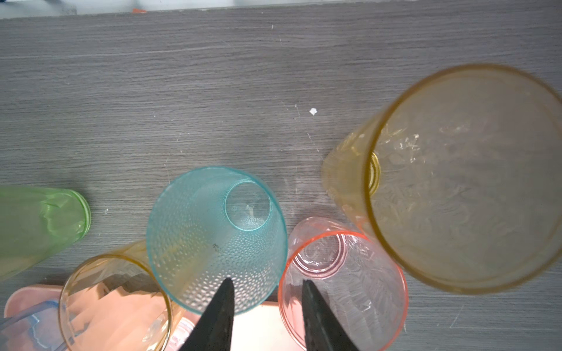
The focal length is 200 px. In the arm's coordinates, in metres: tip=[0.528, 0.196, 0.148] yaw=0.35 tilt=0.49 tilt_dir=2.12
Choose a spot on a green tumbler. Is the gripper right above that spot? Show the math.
Green tumbler: at (45, 218)
Where the gripper would land: (279, 226)
Offset right in the image: about -0.213 m
Offset up in the image: about 0.016 m
Image right, in the arm's axes = (cos(yaw), sin(yaw)) = (cos(0.35), sin(0.35)) = (0.939, 0.343)
Image up, in the arm's axes = (-sin(yaw), cos(yaw)) = (-0.343, 0.939)
Move = offset right * image right + offset up * image up = -0.213 * (0.939, 0.343) + 0.016 * (-0.343, 0.939) = (-0.205, -0.058) m
Target = tip + move = (0.528, 0.196) + (-0.205, -0.058) = (0.323, 0.138) m
Length of the move = sqrt((-0.205)^2 + (-0.058)^2) = 0.213 m
Lined up (within 0.02 m)? 0.213 >= 0.02, so no
